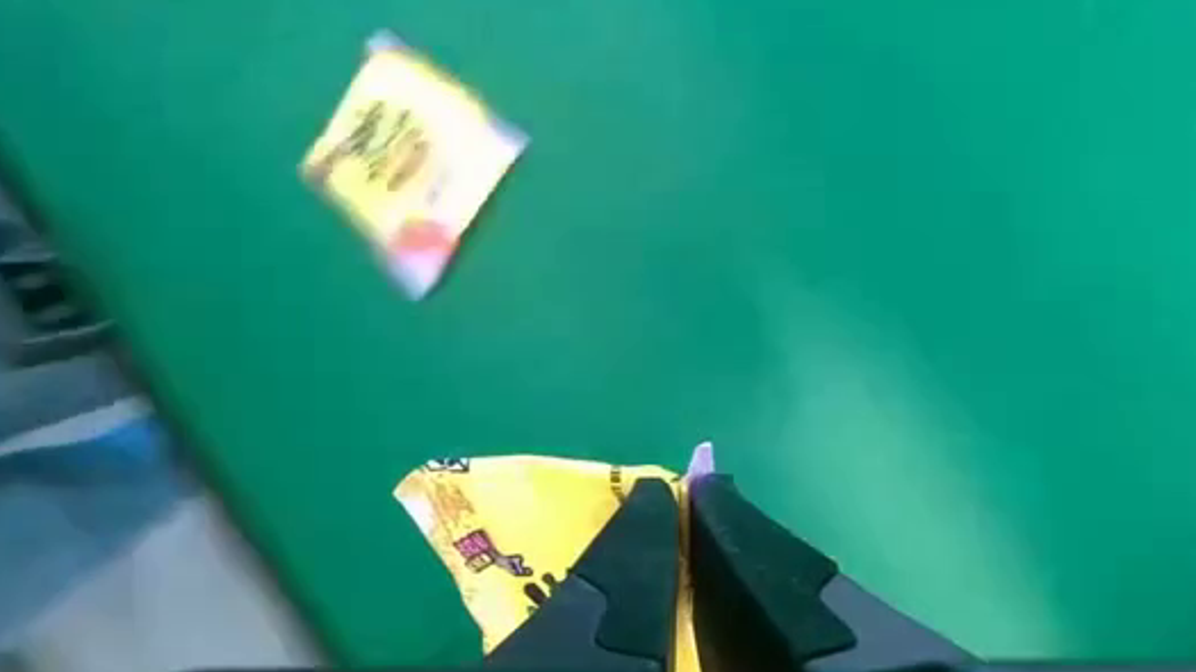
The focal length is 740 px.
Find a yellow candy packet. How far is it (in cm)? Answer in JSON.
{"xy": [415, 151], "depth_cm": 31.9}
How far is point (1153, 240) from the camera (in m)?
0.28
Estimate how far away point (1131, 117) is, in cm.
26.8
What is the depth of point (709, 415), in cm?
32.0
